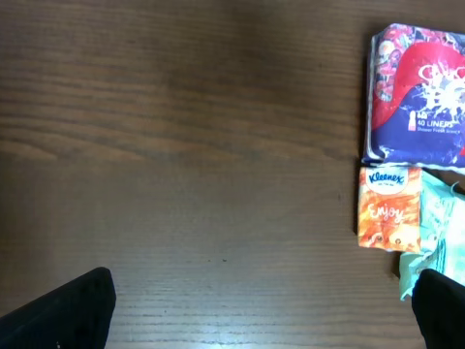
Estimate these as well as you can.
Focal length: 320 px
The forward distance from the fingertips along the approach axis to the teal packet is 0.172 m.
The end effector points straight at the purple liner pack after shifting 0.150 m right and 0.014 m up.
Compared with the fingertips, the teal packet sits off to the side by 0.174 m right.
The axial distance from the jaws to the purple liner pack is 0.196 m.
